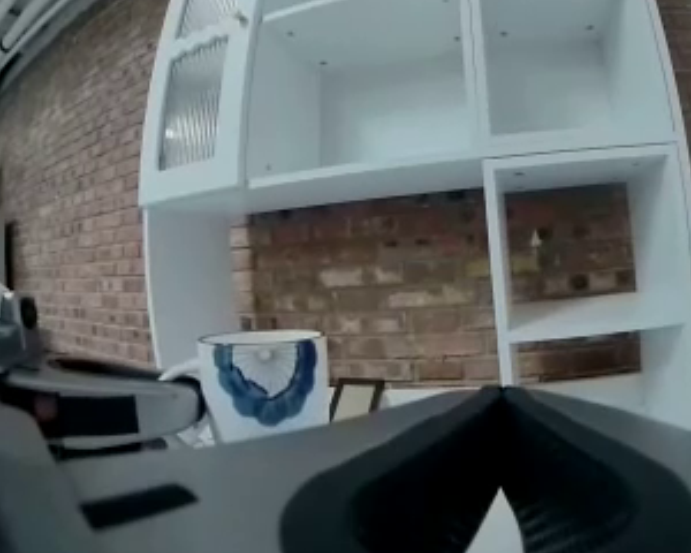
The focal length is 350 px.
> Give me the difference in range between the spot at (x=634, y=349) and the spot at (x=616, y=326), the first being farther.
~22.2 cm
> Give me the difference in range between the spot at (x=570, y=381) and the spot at (x=266, y=367), the first being farther.
~41.3 cm
> Give me the difference in range between the spot at (x=337, y=415) and the spot at (x=477, y=132), the first being farther.
~36.0 cm
> What's the straight distance from the spot at (x=266, y=367) over to the spot at (x=634, y=349)?
~78.0 cm
> How far off is the spot at (x=337, y=415) from the spot at (x=616, y=326)?
~61.1 cm
> Taking depth into account, what's the distance between the spot at (x=477, y=132) and the spot at (x=514, y=1)?
~30.8 cm
> Guess how far the spot at (x=514, y=1) is from the lens.
~45.4 cm
